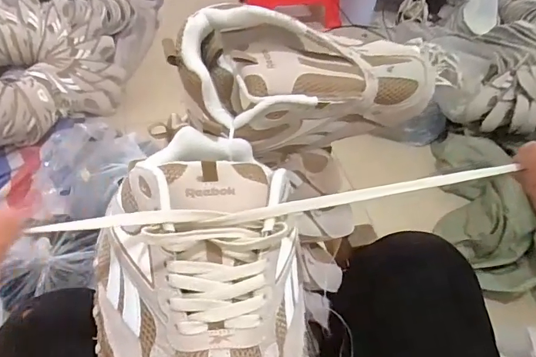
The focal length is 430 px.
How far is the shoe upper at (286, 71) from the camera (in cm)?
39.4
